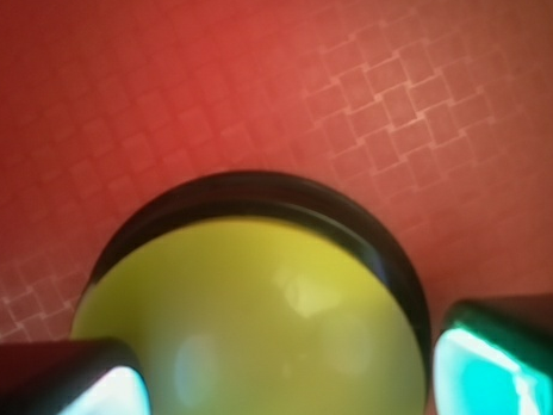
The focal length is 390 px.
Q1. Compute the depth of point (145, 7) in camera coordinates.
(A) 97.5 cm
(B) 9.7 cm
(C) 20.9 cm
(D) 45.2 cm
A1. B

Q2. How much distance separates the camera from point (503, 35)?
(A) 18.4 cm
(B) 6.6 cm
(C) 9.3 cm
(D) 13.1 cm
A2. C

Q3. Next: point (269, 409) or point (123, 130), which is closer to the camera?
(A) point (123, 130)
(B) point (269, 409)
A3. B

